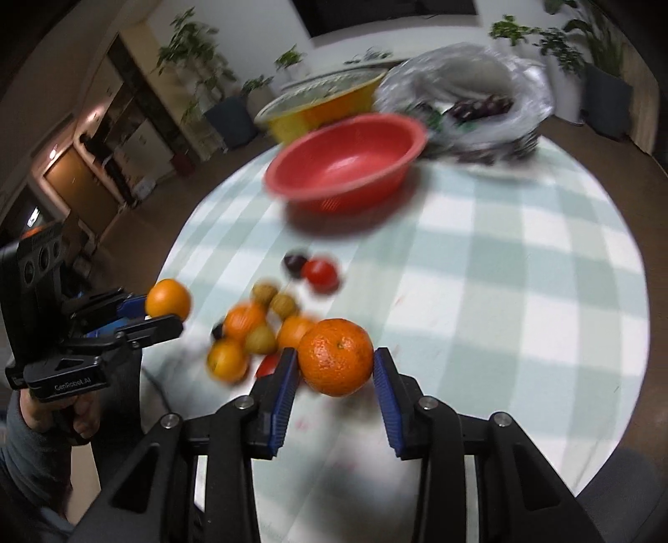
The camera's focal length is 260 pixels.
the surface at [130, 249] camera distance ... 209.3 cm
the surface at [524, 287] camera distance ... 16.5 cm
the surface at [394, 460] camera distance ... 13.6 cm
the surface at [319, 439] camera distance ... 16.0 cm
